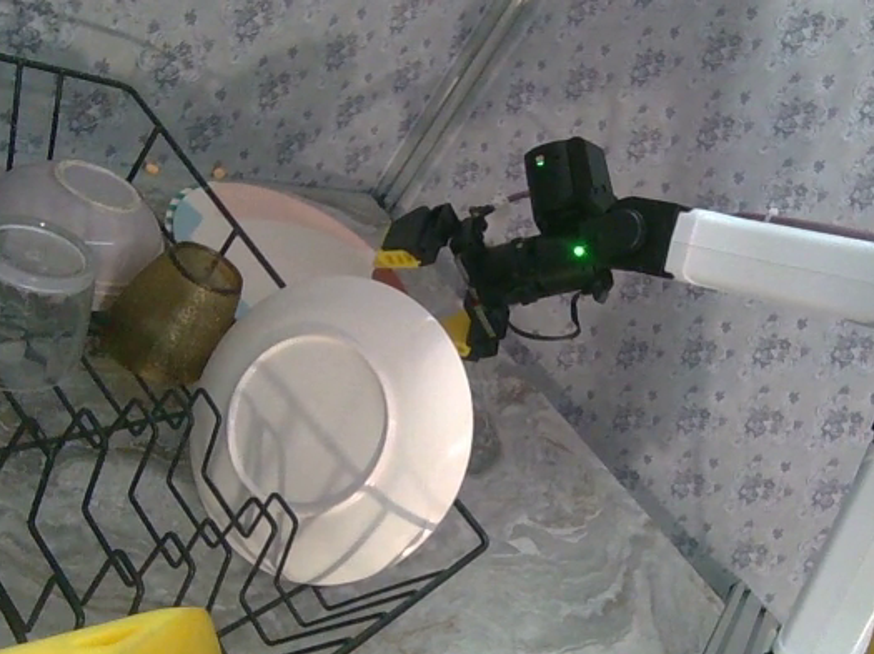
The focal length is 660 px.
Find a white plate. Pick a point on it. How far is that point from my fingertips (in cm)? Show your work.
Where the fingertips would meet: at (541, 646), depth ≈ 9.3 cm
White plate: at (337, 383), depth ≈ 40.1 cm
Ahead = object depth - fingertip depth = 40.1 - 9.3 = 30.8 cm
Right of the fingertips ≈ -12.1 cm
Down from the fingertips ≈ -4.5 cm
Total distance = √(ahead² + right² + down²) = √(30.8² + (-12.1)² + (-4.5)²) = 33.4 cm
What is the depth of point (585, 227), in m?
0.538
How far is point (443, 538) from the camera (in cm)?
55.5
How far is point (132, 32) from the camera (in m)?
0.554
